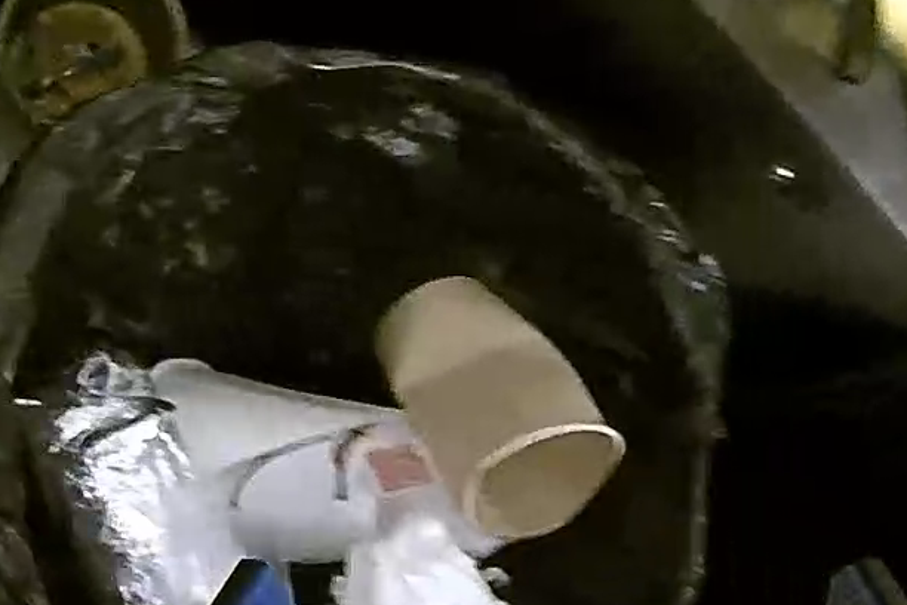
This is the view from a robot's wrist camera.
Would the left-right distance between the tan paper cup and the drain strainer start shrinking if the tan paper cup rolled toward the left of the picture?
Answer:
yes
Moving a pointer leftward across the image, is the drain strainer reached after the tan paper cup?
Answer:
yes
